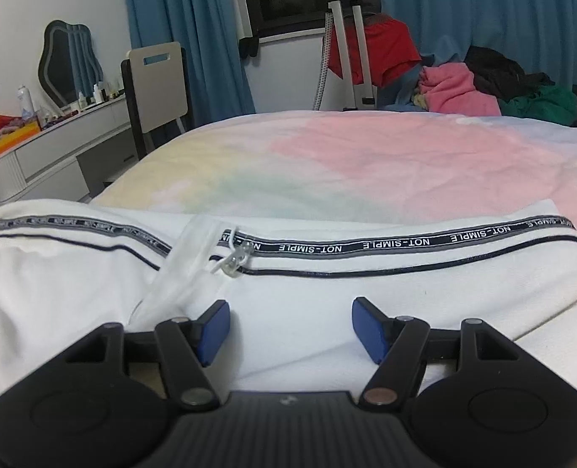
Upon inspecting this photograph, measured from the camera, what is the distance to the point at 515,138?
0.34 metres

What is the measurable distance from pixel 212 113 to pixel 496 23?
174.0cm

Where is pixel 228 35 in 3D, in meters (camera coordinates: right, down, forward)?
(-0.354, -1.169, 1.548)

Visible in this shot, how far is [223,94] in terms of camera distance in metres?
1.77

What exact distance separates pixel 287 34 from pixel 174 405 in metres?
1.88

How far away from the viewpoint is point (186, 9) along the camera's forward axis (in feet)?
5.03

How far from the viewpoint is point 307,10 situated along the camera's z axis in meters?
1.46

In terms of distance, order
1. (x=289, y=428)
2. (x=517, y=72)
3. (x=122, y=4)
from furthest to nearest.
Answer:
1. (x=122, y=4)
2. (x=517, y=72)
3. (x=289, y=428)

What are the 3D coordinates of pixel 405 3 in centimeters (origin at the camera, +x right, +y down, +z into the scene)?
(55.1, -110.5, 110.9)

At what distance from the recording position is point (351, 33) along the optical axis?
101.9 cm

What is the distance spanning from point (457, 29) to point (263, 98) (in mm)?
1188

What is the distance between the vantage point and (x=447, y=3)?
3.379ft

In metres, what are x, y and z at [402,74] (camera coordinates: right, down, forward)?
(0.447, -0.634, 1.058)

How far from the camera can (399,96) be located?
1183 mm

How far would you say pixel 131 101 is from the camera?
1084 millimetres

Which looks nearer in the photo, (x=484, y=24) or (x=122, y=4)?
(x=484, y=24)

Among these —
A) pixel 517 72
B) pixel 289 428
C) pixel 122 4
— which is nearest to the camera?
pixel 289 428

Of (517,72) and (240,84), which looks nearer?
(517,72)

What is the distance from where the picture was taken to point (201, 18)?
152.2 cm

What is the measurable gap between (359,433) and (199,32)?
206.6 cm

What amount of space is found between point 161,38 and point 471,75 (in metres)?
1.90

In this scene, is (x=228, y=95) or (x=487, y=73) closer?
(x=487, y=73)

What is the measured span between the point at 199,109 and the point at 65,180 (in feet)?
3.56
